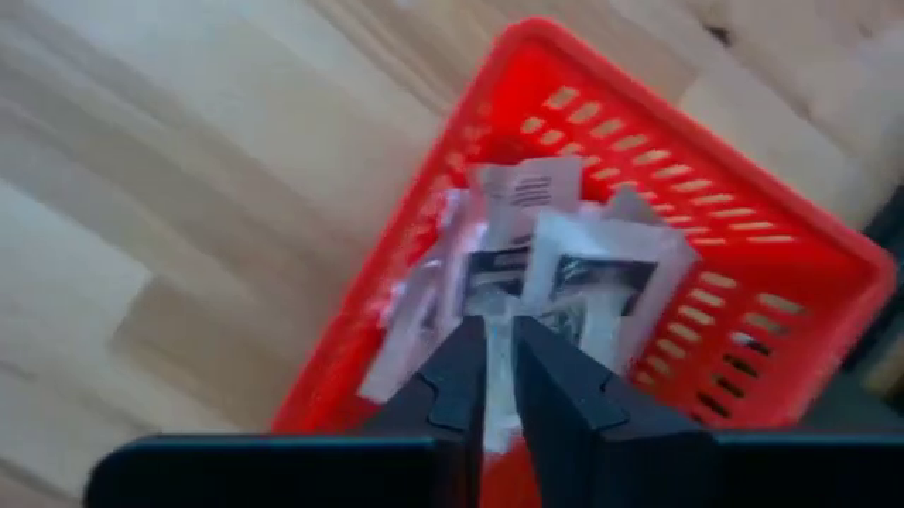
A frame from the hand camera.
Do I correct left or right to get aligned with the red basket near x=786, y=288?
right

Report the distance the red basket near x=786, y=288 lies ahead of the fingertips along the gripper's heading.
25 mm

